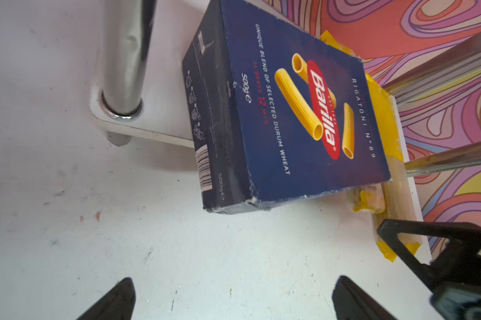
what move, relative to the hand itself, reaches the rigatoni box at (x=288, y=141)
No need to be exact.

The three-part move needed to put the fingertips on the rigatoni box is 4 centimetres to the right, 4 centimetres up and 8 centimetres forward.

